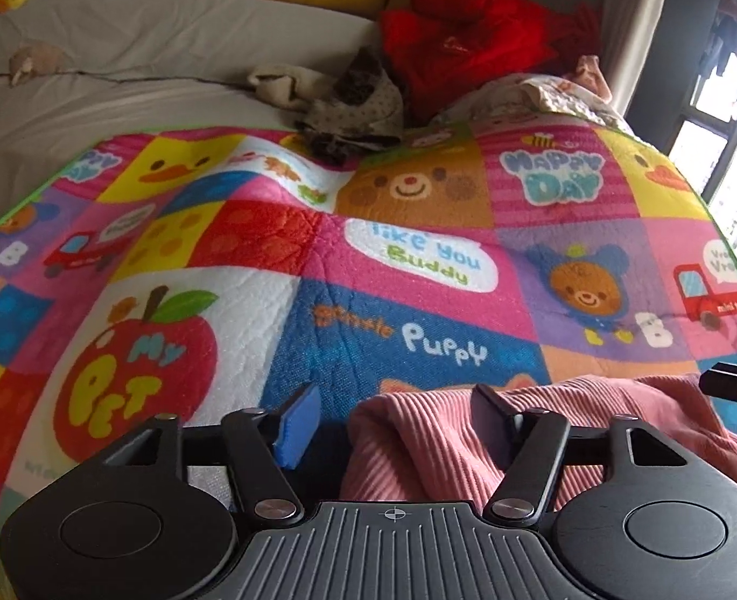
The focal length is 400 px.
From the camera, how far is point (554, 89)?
0.68 meters

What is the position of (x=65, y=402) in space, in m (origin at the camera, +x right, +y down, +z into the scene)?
(-0.195, 0.066, 0.198)

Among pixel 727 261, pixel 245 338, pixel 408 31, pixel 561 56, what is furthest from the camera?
pixel 408 31

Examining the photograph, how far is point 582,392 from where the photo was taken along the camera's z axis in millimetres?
187

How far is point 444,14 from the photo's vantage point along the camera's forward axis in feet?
2.72

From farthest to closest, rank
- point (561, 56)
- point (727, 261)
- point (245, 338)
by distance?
point (561, 56) > point (727, 261) > point (245, 338)

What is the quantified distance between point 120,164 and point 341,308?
522mm

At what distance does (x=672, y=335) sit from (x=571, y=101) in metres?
0.55

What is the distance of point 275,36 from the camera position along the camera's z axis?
917 millimetres

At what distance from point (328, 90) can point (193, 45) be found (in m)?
0.50

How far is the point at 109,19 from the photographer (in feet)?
2.84

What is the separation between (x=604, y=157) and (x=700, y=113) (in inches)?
113.90

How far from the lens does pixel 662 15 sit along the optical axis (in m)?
0.65

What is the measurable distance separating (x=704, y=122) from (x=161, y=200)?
330.3 cm

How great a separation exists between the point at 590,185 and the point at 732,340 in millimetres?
262

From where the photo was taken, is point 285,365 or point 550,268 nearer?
point 285,365

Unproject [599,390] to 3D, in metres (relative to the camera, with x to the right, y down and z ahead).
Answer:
(0.123, 0.049, 0.187)

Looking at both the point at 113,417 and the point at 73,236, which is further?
the point at 73,236

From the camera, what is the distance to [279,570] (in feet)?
0.16

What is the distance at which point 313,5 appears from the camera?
942 mm

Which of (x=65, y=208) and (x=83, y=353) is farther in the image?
(x=65, y=208)

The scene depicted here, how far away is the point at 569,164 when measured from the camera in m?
0.46

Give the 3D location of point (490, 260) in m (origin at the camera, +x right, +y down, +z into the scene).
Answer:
(0.119, -0.038, 0.380)
